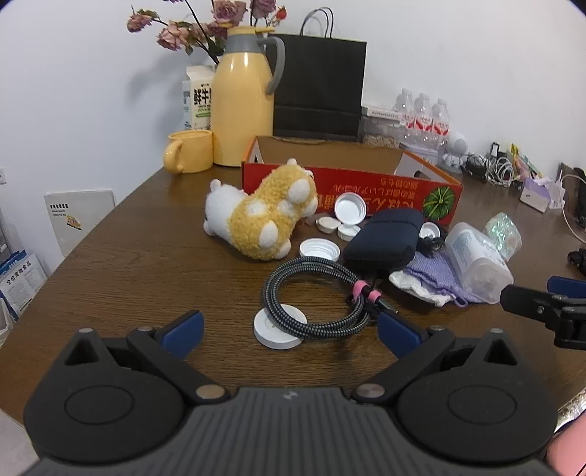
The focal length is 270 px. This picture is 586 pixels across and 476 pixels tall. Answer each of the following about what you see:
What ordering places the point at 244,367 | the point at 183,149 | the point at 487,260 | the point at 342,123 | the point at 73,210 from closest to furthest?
the point at 244,367, the point at 487,260, the point at 183,149, the point at 342,123, the point at 73,210

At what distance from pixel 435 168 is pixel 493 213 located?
0.655 ft

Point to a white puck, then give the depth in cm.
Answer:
(278,331), 19.5 cm

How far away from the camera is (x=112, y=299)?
0.706ft

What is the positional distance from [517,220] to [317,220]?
0.506m

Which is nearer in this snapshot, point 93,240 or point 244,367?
point 244,367

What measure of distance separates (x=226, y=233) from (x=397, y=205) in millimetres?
241

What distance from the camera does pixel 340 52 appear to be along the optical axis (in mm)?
552

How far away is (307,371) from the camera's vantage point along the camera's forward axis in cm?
17.7

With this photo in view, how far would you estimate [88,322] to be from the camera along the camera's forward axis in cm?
18.7

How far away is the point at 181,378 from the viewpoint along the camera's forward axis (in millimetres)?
64

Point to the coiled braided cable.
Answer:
(315, 297)

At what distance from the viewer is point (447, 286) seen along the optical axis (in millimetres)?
214

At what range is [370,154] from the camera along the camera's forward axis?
1.794 ft

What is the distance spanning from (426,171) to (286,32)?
0.553m

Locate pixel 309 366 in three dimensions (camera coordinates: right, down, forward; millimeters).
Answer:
(12, 86, 180)

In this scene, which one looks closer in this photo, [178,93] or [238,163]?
[238,163]

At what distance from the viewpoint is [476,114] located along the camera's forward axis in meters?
0.711

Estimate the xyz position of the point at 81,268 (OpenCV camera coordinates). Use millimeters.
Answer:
(-242, 28, 246)
